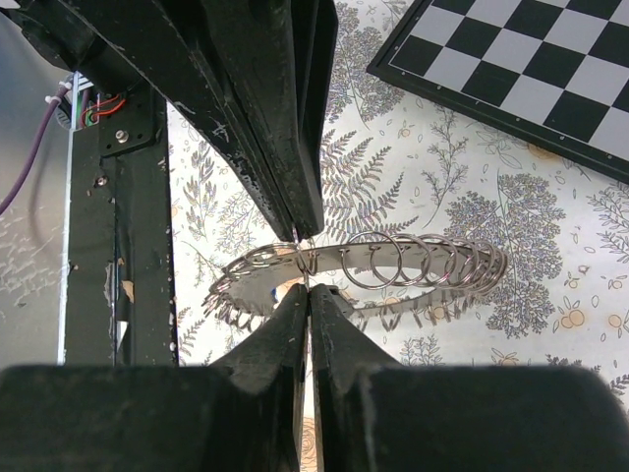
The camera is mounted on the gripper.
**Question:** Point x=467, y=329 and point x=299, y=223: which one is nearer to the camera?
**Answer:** Going with point x=299, y=223.

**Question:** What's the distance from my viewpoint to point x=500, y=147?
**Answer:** 14.1 inches from the camera.

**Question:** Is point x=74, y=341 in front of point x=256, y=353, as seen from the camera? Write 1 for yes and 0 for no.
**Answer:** 0

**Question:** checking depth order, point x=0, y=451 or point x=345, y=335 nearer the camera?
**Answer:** Should be point x=0, y=451.

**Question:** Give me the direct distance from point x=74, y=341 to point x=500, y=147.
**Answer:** I get 17.1 inches.

